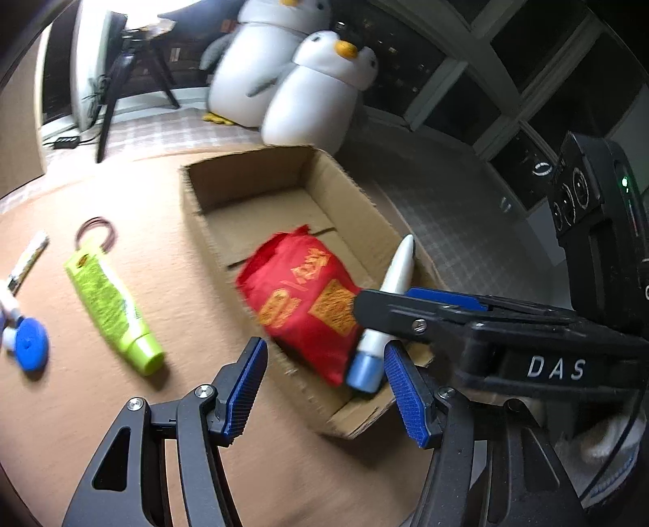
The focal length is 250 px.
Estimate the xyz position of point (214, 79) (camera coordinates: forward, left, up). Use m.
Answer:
(0.282, 0.182, 0.321)

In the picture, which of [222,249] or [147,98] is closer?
[222,249]

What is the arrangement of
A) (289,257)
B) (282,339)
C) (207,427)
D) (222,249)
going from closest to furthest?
(207,427)
(282,339)
(289,257)
(222,249)

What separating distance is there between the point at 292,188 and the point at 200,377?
9.63 inches

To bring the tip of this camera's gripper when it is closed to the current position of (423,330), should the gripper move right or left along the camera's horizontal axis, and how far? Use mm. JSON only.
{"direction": "right", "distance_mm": 39}

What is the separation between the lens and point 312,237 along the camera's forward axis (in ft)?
0.758

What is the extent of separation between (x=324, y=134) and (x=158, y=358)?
0.306m

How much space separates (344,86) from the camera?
0.238 meters

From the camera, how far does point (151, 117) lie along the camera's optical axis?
287 mm

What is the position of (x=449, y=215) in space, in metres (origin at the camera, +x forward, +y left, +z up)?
(0.486, -0.268, 0.132)

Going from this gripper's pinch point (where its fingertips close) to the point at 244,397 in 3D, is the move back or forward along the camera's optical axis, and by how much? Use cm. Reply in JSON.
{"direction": "back", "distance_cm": 4.9}

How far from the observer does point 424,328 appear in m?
0.093

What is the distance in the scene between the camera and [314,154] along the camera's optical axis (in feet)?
0.918

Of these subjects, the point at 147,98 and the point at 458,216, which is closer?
the point at 147,98

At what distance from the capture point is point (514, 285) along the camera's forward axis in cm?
50.1

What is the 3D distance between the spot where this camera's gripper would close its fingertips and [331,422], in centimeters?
5.6

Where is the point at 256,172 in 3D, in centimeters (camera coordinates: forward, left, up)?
(25.3, 7.8, 11.5)

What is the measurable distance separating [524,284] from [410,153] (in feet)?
1.610

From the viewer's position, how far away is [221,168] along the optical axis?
216 millimetres

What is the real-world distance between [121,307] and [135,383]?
0.206ft

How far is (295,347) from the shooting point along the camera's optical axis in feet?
0.600

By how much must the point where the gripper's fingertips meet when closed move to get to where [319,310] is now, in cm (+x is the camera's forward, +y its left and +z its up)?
(5.5, 0.5, 0.9)

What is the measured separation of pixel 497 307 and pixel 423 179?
477 mm

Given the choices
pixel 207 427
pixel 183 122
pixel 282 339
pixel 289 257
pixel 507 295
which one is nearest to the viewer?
pixel 207 427

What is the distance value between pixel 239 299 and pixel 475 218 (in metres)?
0.629

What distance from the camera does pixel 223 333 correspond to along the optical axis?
0.649 ft

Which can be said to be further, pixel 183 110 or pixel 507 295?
pixel 507 295
